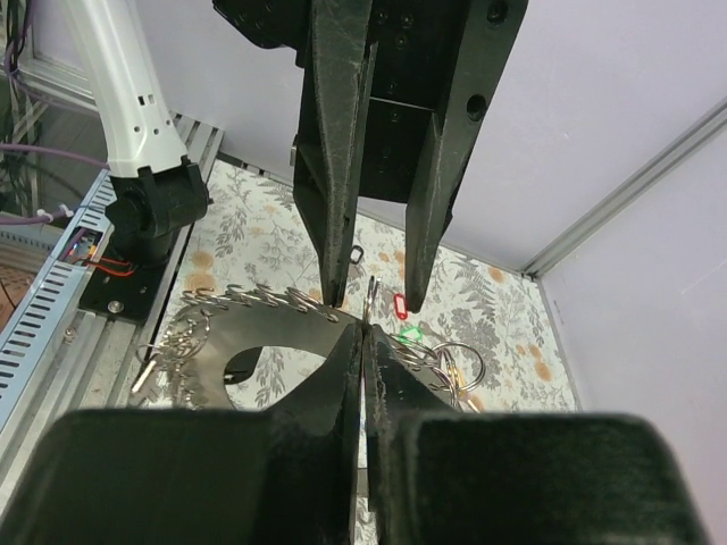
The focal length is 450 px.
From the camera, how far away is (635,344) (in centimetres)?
76.3

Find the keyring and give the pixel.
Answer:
(370, 298)

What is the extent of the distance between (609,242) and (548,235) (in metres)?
0.126

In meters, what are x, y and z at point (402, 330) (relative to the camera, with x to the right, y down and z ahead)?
(0.055, 0.083, 0.692)

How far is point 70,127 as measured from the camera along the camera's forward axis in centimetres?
63.7

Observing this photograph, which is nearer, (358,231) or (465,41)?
(465,41)

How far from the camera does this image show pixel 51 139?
2.000ft

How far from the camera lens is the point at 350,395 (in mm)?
89

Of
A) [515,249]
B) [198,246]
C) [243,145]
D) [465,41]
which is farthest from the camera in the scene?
[515,249]

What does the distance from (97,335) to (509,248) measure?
0.806 meters

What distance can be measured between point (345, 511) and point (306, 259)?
0.628 meters

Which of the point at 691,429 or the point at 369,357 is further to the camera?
the point at 691,429

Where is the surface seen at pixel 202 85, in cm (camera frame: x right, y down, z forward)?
(-26.2, -30.6, 70.3)

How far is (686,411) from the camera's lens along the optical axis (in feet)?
2.158

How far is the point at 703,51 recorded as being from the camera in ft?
2.174

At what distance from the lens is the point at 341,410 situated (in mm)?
78

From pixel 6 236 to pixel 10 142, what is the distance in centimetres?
15.0

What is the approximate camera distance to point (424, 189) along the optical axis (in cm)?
17.2

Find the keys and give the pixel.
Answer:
(400,304)
